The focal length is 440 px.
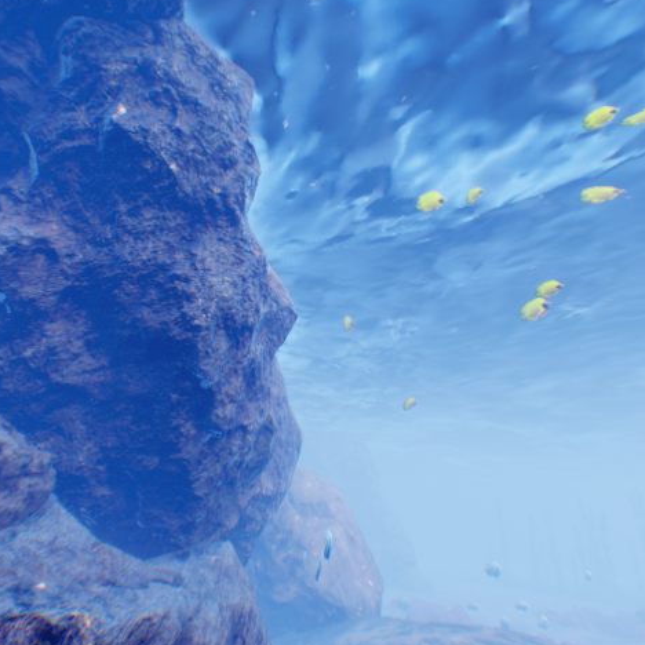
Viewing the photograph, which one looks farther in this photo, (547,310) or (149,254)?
(547,310)

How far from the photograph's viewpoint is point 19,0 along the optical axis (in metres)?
5.53

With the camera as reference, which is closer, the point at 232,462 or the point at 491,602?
the point at 232,462

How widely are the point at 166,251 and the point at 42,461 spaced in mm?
3808

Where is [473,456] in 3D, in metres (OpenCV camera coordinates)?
(18.71, 16.55, 60.02)

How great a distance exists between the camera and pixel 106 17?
646 centimetres

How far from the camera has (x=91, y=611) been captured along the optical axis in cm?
466

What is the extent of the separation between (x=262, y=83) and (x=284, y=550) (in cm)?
1419

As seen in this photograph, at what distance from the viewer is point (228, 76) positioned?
7.76 metres

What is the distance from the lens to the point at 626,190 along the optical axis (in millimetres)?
12750

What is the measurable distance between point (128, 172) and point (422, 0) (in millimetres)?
6217

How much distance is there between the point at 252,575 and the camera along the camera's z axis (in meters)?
15.0

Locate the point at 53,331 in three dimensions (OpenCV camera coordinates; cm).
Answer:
(-452, 13, 703)

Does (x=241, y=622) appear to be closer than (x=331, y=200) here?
Yes

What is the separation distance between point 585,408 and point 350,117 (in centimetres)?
3296

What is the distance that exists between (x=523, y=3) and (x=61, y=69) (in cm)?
835

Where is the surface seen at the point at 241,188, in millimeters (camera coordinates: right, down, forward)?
(-1537, -2555, 7984)

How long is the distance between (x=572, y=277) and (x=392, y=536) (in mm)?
32723

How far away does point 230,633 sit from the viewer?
661cm

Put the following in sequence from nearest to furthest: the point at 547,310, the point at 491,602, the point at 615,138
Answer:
the point at 615,138
the point at 547,310
the point at 491,602

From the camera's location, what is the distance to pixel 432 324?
21617mm

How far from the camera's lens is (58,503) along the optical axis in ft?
22.6

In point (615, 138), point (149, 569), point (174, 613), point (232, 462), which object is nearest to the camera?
point (174, 613)
